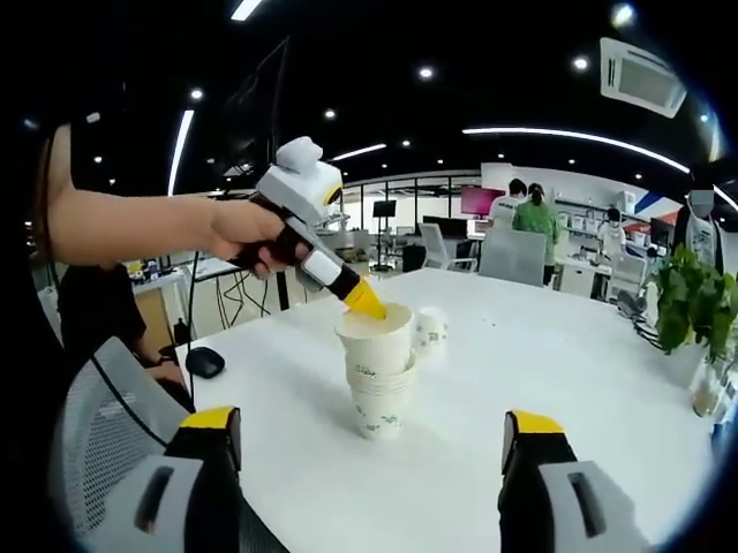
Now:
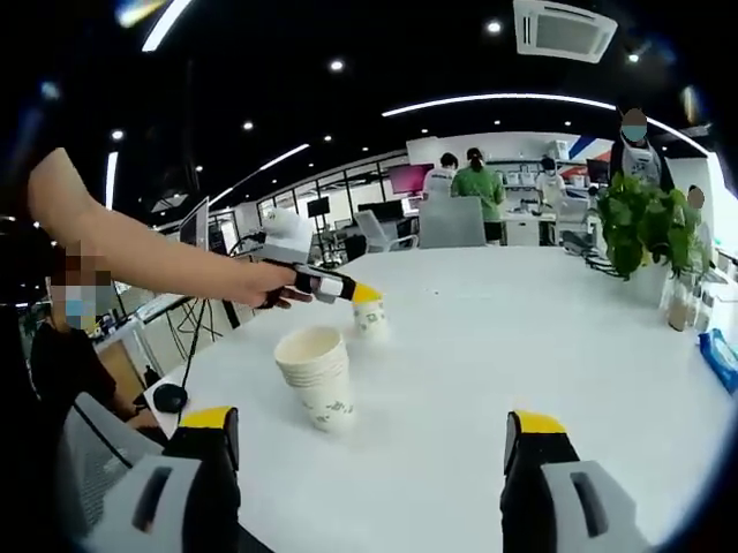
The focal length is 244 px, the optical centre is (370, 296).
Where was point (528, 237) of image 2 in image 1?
[582, 287]
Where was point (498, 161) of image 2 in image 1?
[567, 202]
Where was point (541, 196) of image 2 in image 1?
[601, 246]
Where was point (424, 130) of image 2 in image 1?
[501, 155]
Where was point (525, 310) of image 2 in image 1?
[572, 362]
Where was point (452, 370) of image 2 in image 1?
[499, 406]
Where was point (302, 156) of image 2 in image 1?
[377, 155]
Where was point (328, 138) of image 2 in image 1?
[406, 143]
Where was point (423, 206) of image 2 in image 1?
[488, 232]
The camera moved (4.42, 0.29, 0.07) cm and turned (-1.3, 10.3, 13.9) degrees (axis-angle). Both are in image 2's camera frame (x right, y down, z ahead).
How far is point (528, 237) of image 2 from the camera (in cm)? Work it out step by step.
Same point in image 1: (582, 287)
Lens distortion: too large to triangulate
Estimated depth ≈ 225.3 cm
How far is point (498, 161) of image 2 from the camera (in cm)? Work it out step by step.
Same point in image 1: (567, 202)
Lens distortion: too large to triangulate
Estimated depth ≈ 381.9 cm
